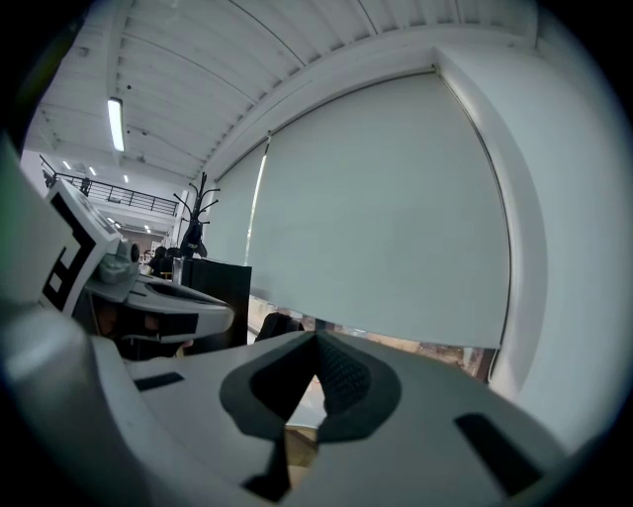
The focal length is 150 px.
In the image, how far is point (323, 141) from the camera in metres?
0.940

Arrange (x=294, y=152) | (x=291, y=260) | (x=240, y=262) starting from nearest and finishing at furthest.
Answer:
1. (x=291, y=260)
2. (x=294, y=152)
3. (x=240, y=262)

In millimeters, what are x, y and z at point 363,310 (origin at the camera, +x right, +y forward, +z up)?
(213, 651, -257)

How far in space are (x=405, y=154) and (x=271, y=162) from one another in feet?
3.838

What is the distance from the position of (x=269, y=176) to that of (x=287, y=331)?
127.9cm

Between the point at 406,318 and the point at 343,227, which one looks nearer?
the point at 406,318

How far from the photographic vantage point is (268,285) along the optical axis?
1.041 m

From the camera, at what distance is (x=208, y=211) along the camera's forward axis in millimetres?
2321

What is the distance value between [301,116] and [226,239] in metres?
1.544

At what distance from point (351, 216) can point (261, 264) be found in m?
0.765

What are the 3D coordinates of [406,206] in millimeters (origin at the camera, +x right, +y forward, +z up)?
(407, 603, 221)

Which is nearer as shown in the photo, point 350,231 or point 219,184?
point 350,231

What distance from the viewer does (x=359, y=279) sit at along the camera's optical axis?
68.3cm

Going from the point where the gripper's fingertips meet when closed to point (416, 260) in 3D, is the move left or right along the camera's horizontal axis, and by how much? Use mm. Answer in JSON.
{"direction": "right", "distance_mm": 422}

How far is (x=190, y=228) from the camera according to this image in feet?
2.829

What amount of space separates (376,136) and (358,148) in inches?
5.21

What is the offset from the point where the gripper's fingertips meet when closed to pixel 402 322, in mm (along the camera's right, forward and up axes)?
(364, 443, -231)

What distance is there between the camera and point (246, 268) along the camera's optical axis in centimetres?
82.3

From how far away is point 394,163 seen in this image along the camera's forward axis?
0.651 m

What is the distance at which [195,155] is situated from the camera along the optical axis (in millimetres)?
1807

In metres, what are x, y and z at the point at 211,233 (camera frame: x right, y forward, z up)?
(-1.633, 1.998, 0.334)

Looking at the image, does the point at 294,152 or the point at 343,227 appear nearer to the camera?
the point at 343,227

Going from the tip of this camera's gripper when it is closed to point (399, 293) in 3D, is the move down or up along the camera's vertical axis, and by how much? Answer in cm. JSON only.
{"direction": "down", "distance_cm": 11.1}

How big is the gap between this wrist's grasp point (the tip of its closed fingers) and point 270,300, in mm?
996

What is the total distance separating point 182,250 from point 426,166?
1.535 m

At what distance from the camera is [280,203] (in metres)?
1.088

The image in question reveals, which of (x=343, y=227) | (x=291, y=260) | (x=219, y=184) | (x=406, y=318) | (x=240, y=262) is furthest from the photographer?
(x=219, y=184)
